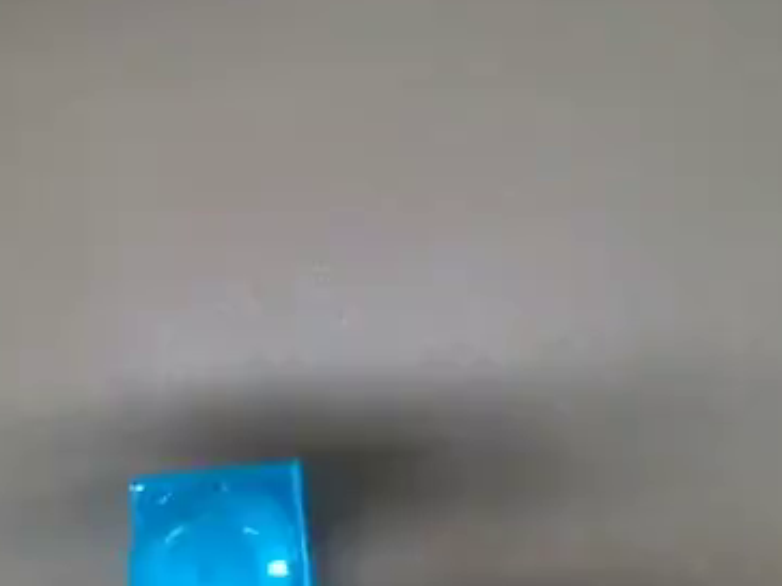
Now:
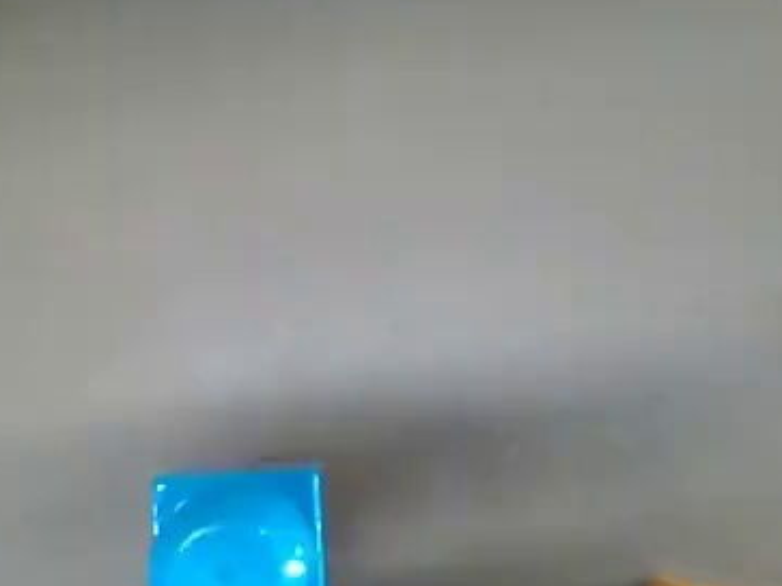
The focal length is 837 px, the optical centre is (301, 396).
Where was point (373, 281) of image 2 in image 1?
[374, 249]
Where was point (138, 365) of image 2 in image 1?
[82, 338]
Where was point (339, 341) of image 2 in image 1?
[328, 321]
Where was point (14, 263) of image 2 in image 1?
out of view
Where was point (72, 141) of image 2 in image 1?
[14, 61]
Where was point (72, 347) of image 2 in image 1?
[1, 313]
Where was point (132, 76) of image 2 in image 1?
out of view
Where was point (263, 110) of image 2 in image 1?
[250, 36]
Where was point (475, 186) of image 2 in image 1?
[503, 141]
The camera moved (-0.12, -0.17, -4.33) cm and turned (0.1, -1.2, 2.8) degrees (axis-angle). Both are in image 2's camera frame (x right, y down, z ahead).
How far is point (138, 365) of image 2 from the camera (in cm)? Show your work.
Match in image 1: (82, 338)
Lens distortion: small
With the camera's turn undone = (82, 338) rotated by (-0.1, 1.2, -2.8) degrees = (98, 350)
Disparity in x = 98 - 138 = -40 px
Pixels from centre = 98 - 301 = -203 px
Depth = (focal length * move right - pixels from centre * move ahead) / disparity = (837 * (-0.12) - (-203) * (-4.33)) / (-40) = (-100.44 - 878.99) / (-40) = -979.43 / (-40) = 24.5 cm
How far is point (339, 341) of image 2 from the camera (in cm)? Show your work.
Match in image 1: (328, 321)
Lens distortion: small
With the camera's turn undone = (328, 321) rotated by (-0.1, 1.2, -2.8) degrees = (342, 321)
Disparity in y = 321 - 341 = -20 px
Pixels from centre = 321 - 396 = -75 px
Depth = (focal length * move down - pixels from centre * move ahead) / disparity = (837 * (-0.17) - (-75) * (-4.33)) / (-20) = (-142.29 - 324.75) / (-20) = -467.04 / (-20) = 23.4 cm
